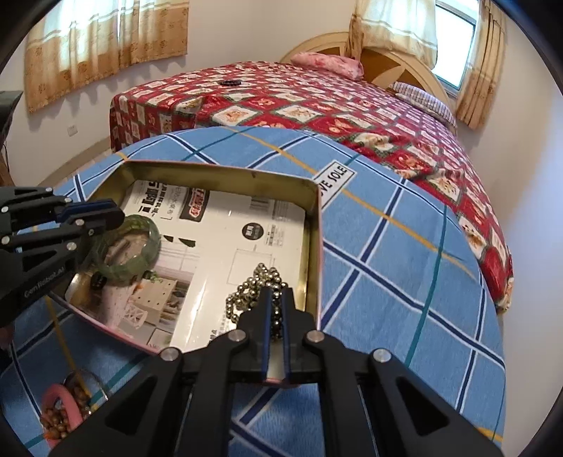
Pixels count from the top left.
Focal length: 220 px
<question>pixel (203, 363) or pixel (411, 216) nearer to camera
Options: pixel (203, 363) | pixel (411, 216)</question>
<answer>pixel (203, 363)</answer>
<question>What depth does the camera see pixel (347, 63) at?
Options: 267.5 cm | 546.2 cm | 131.0 cm</question>
<answer>131.0 cm</answer>
<question>Is pixel (258, 152) more distant from the camera than 38 cm?
Options: No | Yes</question>
<answer>No</answer>
<question>Quick sanity check: pixel (429, 291) more than 30 cm out from the camera?
Options: No | Yes</question>
<answer>No</answer>
<question>How far off is pixel (124, 308) from whoever took this picture?
Options: 4.7 cm | 12.9 cm | 7.8 cm | 2.8 cm</question>
<answer>12.9 cm</answer>
<question>How far does pixel (203, 363) sit from pixel (411, 216)?
Options: 74.4 cm | 43.4 cm | 25.3 cm | 14.7 cm</question>
<answer>25.3 cm</answer>
